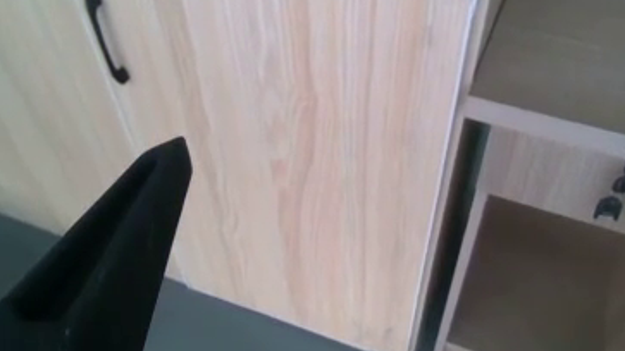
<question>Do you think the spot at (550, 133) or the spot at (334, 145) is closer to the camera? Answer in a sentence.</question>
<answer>The spot at (550, 133) is closer to the camera.</answer>
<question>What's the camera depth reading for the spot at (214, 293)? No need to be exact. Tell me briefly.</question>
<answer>Close to 107 cm.</answer>
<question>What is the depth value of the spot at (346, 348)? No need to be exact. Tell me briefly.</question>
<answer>About 108 cm.</answer>
